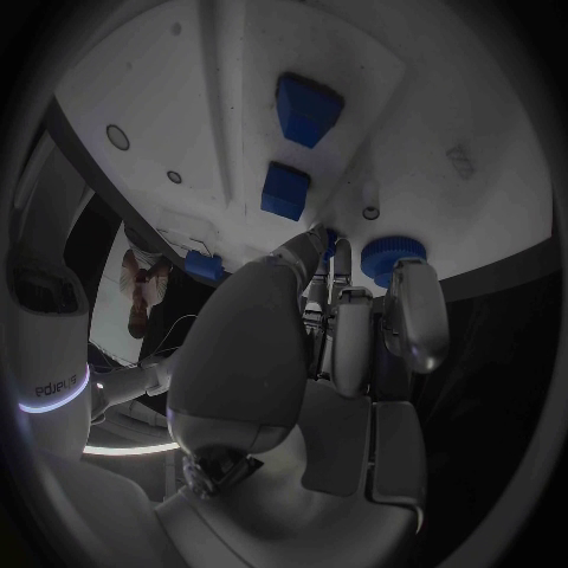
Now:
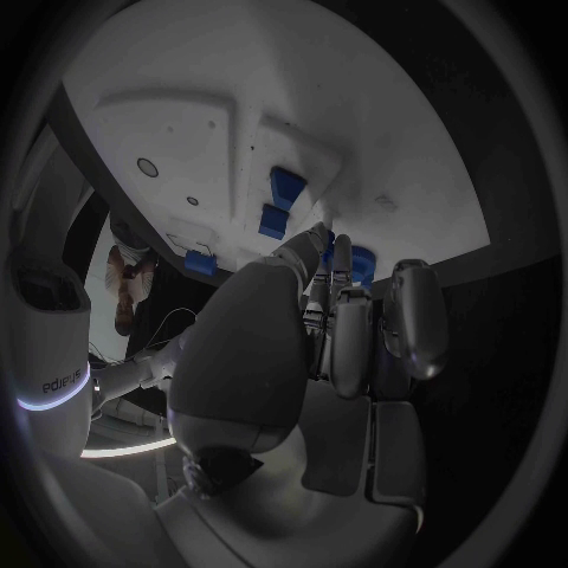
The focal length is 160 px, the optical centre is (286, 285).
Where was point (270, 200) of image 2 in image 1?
[278, 152]
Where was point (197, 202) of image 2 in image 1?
[180, 179]
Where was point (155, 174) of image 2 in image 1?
[126, 146]
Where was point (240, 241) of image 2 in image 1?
[245, 236]
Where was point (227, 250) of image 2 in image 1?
[231, 248]
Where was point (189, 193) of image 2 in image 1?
[169, 166]
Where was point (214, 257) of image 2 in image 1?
[217, 258]
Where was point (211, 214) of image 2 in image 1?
[199, 195]
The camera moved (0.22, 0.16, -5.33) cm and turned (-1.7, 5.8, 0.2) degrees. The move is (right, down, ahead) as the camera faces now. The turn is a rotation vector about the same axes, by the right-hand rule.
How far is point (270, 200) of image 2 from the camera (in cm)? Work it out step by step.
Same point in image 1: (278, 152)
Lens distortion: too large to triangulate
Depth ≈ 11.6 cm
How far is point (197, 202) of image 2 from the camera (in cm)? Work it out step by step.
Same point in image 1: (180, 179)
Lens distortion: too large to triangulate
Depth ≈ 13.1 cm
